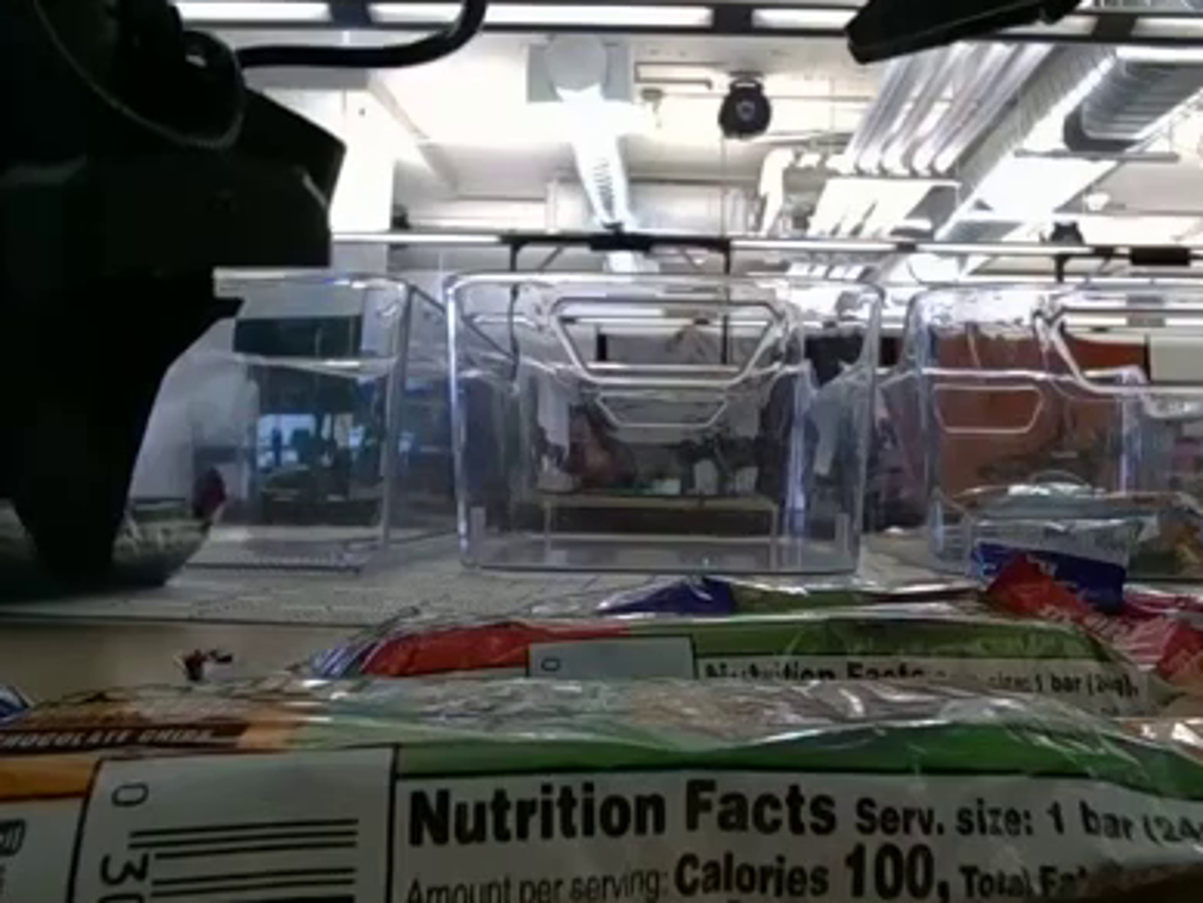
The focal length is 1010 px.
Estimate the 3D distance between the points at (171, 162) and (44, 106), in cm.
6.8
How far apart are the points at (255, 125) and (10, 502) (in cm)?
11.9
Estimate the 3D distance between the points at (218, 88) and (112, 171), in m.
0.099
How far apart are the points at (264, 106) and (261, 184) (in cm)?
8.7
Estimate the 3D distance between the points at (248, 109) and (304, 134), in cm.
1.7
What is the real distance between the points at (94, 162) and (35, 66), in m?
0.072
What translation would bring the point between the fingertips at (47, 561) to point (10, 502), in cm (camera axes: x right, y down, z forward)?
-1.6, -1.4, 0.9
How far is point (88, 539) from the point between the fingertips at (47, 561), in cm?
2.7
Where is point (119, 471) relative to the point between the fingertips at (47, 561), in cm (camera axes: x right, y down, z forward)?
2.7, -2.4, -1.6
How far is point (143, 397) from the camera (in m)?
0.239
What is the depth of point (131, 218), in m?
0.180
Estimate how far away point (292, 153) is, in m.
0.208
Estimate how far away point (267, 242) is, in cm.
20.1
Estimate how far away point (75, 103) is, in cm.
23.1
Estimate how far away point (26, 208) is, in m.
0.175
